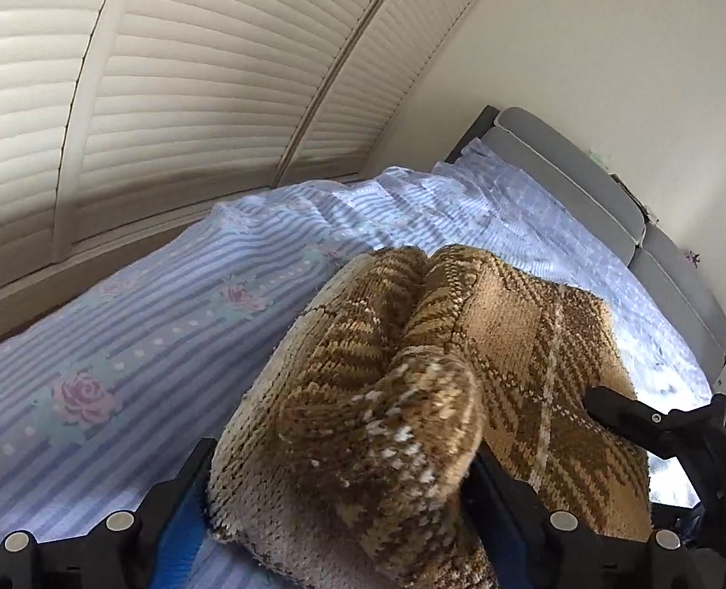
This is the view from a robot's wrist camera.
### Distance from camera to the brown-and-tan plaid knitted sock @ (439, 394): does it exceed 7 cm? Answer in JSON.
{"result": true}

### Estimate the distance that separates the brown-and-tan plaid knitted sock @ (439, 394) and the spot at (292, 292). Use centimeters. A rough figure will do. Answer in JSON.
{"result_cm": 13}

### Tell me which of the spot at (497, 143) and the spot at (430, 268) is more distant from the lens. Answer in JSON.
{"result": "spot at (497, 143)"}

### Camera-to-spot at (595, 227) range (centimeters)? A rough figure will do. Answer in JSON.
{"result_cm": 156}

